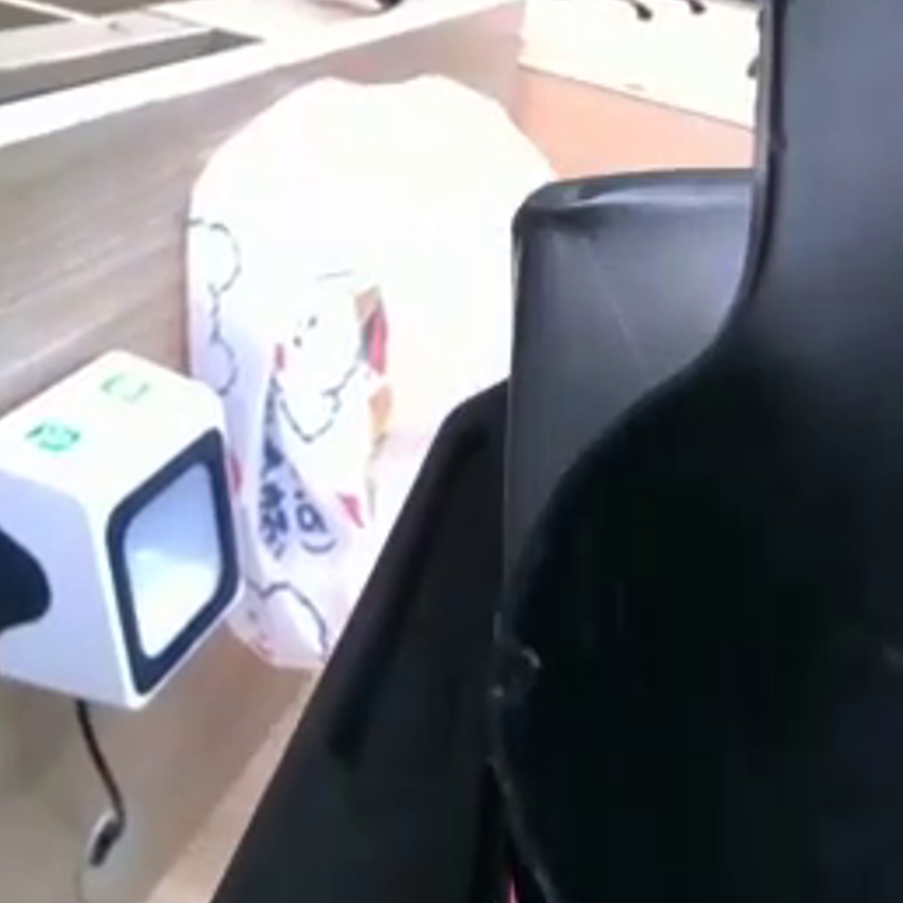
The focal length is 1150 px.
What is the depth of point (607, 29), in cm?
101.3
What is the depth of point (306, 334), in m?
0.516
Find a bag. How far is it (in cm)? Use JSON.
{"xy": [362, 190], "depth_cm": 53.4}
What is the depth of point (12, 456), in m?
0.404
